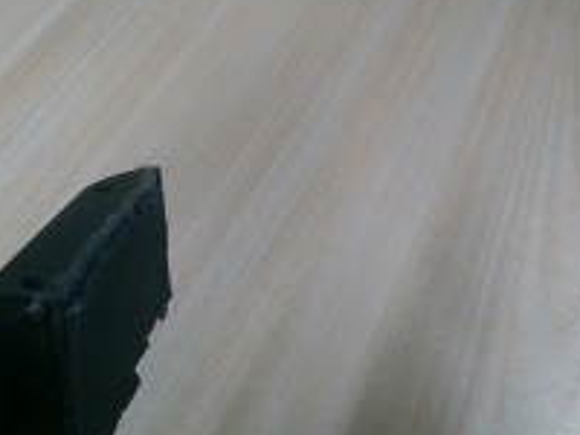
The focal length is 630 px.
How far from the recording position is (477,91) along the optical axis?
0.18 m

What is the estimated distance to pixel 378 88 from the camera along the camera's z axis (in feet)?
0.58

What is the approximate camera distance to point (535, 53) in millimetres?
184

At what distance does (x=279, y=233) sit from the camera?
0.15 meters

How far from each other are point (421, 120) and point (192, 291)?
7.7cm

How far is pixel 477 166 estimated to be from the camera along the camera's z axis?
0.16 meters

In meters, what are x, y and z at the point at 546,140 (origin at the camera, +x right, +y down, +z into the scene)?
(0.071, -0.021, 0.169)

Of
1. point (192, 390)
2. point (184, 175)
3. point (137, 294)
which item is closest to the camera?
point (137, 294)

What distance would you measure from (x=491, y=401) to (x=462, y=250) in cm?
3.5

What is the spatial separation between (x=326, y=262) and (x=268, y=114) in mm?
46

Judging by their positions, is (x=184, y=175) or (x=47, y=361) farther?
(x=184, y=175)

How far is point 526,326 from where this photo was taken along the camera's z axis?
0.14 metres

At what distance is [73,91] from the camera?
6.78 inches

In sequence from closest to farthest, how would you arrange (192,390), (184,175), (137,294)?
(137,294) → (192,390) → (184,175)

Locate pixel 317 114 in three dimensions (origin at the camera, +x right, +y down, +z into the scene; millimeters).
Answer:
(8, -28, 171)

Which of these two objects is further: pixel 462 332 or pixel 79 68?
pixel 79 68

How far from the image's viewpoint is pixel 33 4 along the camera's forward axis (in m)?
0.19

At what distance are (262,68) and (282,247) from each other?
56 mm

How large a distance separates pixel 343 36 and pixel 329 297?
8.3 cm

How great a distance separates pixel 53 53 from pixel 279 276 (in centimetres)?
9.3

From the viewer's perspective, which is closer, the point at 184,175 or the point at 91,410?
the point at 91,410

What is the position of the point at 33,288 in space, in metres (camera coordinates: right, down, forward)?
(-0.027, 0.007, 0.069)

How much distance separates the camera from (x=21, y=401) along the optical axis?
70 mm
